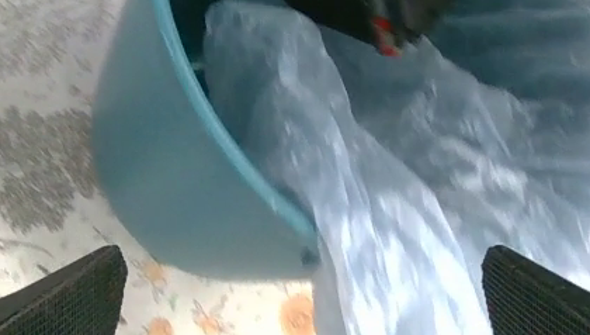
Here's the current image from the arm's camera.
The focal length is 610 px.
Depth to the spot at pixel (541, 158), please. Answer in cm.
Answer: 27.4 cm
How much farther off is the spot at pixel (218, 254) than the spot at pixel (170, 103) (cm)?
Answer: 9.2 cm
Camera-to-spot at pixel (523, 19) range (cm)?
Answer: 32.0 cm
